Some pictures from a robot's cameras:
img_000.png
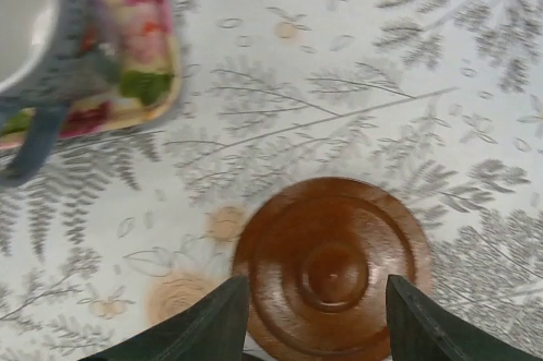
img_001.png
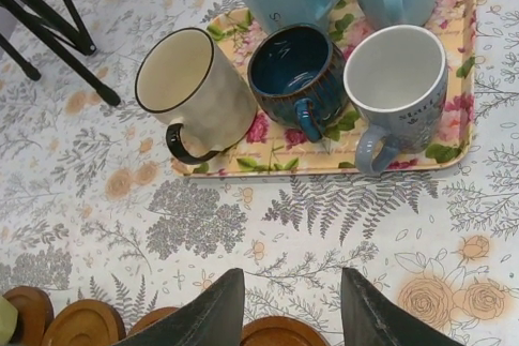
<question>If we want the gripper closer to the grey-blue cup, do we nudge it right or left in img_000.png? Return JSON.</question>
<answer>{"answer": "left"}</answer>
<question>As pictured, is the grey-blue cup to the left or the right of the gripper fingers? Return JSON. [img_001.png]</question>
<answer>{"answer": "right"}</answer>
